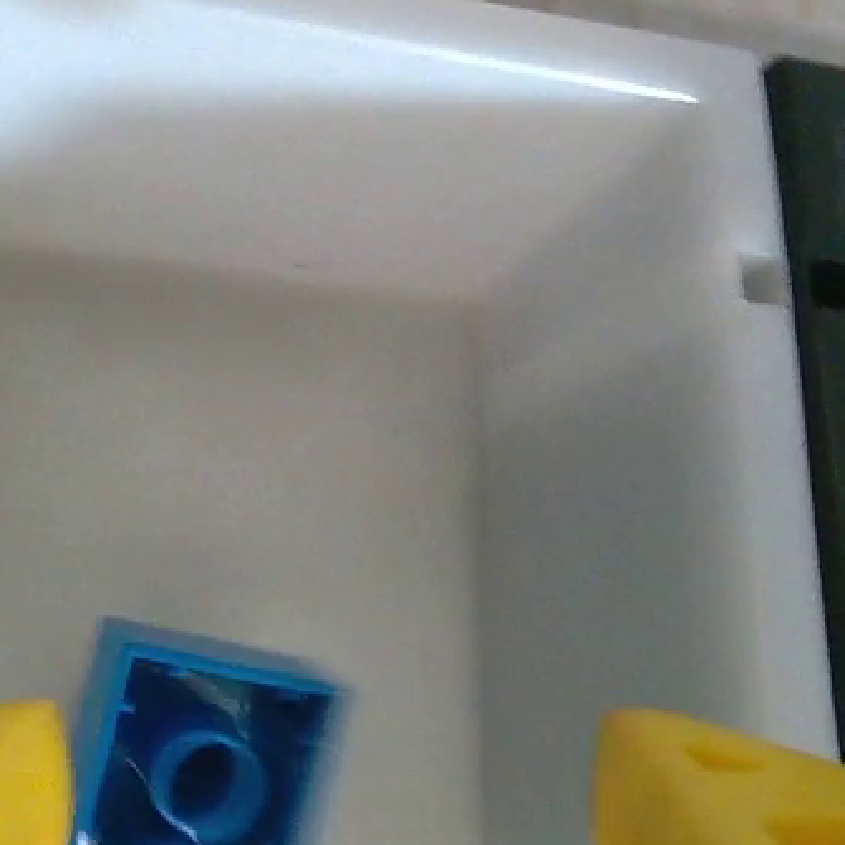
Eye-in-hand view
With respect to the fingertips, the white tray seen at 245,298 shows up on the left side of the frame.
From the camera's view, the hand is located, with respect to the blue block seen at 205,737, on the right.
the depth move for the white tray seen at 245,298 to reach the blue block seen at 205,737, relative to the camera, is closer
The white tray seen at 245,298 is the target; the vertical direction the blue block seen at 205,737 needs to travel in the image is up.
